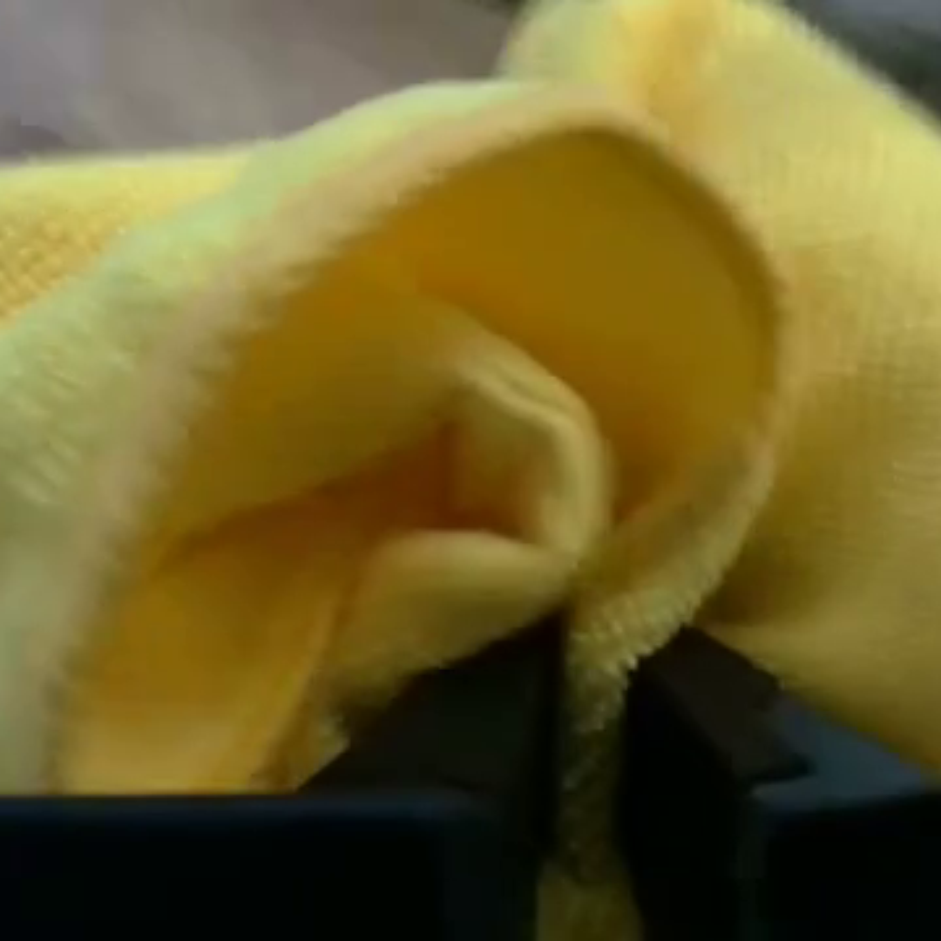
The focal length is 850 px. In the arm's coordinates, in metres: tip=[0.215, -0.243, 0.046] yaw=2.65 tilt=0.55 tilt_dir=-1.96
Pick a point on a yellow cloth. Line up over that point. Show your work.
Yellow cloth: at (581, 338)
Going straight down, the gripper lands at: (570, 622)
Offset right in the image: about -0.001 m
Offset up in the image: about 0.027 m
Image right, in the arm's axes = (cos(yaw), sin(yaw)) = (cos(2.65), sin(2.65)) = (-0.882, 0.472)
Image up, in the arm's axes = (-sin(yaw), cos(yaw)) = (-0.472, -0.882)
Move = offset right * image right + offset up * image up = -0.001 * (-0.882, 0.472) + 0.027 * (-0.472, -0.882) = (-0.012, -0.024) m
Goal = tip + move = (0.215, -0.243) + (-0.012, -0.024) = (0.203, -0.267) m
Distance to move = sqrt((-0.012)^2 + (-0.024)^2) = 0.027 m
Lined up before the move (within 0.02 m)? 0.027 >= 0.02, so no
